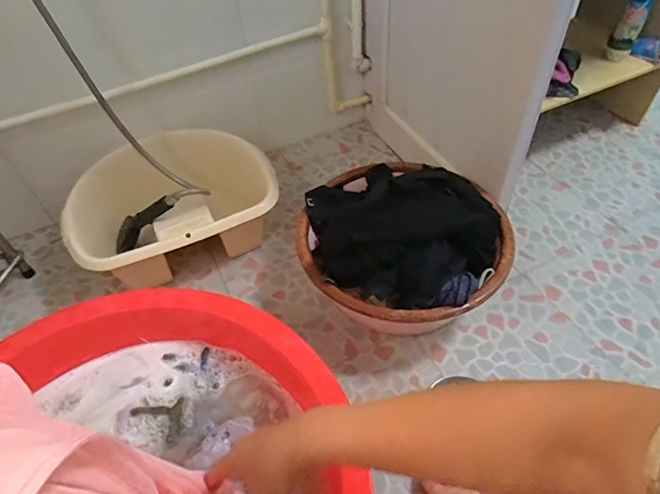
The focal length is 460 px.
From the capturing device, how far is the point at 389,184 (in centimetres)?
82.4

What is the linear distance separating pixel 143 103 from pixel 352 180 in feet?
1.616

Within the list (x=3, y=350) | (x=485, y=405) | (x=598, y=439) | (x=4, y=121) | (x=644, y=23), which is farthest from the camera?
(x=644, y=23)

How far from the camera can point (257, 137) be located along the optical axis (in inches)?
48.87

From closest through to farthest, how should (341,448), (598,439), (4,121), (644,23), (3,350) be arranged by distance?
(598,439), (341,448), (3,350), (4,121), (644,23)

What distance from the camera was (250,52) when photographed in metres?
1.098

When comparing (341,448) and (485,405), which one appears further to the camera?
(341,448)

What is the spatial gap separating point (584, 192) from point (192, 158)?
3.277 ft

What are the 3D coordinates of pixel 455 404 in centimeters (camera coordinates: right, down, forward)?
(8.7, 10.9, 31.5)

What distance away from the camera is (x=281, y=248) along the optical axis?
106.8 cm

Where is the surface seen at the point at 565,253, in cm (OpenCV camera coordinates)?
(53.3, 1.6, 103.2)

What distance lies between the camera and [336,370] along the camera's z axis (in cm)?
86.7

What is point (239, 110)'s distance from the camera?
117.3 cm

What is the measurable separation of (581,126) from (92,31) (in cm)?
127.1

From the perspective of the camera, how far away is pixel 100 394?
76.5 centimetres

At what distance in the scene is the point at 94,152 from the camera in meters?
1.083

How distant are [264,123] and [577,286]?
2.808 feet

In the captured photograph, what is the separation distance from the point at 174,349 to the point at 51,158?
1.925 feet

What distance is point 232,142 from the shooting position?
41.96 inches

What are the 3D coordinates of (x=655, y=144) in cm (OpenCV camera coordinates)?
(91.1, -28.6, 127.6)

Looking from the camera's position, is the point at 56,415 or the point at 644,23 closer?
the point at 56,415

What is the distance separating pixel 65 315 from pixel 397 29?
89.4 centimetres
